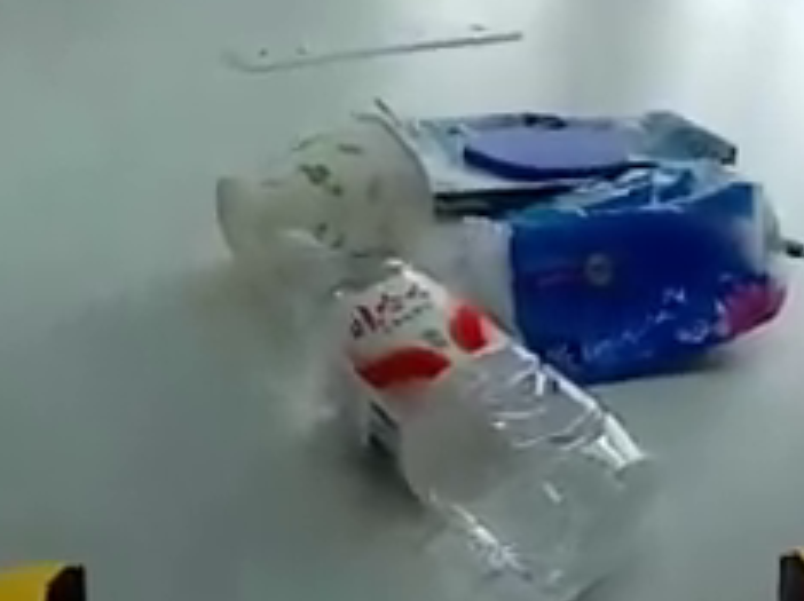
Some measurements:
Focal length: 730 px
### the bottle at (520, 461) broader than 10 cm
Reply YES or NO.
NO

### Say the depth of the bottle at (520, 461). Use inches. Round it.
In this image, the depth of the bottle at (520, 461) is roughly 8 in.

